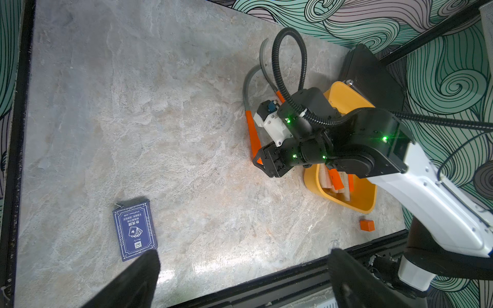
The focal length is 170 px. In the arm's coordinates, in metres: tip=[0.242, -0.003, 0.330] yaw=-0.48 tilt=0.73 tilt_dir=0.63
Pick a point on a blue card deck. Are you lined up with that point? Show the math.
Blue card deck: at (134, 225)
Where the gripper would land if lowered straight down: (190, 205)
Offset right in the image ≈ -0.104 m
Offset up in the image ≈ -0.029 m
Image right, in the arm's axes = (cos(yaw), sin(yaw)) = (cos(-0.48), sin(-0.48)) = (0.887, -0.462)
Image up, in the arm's axes = (-sin(yaw), cos(yaw)) = (0.462, 0.887)
Move = offset right · image right + offset up · image up = -0.104 · (0.887, -0.462) + (-0.029) · (0.462, 0.887) = (-0.106, 0.022) m
Goal = tip + move = (0.242, -0.003) + (-0.106, 0.022) = (0.136, 0.019) m
Distance to move = √((-0.106)² + 0.022²) = 0.108 m
Lined up (within 0.02 m)? 0.108 ≥ 0.02, so no
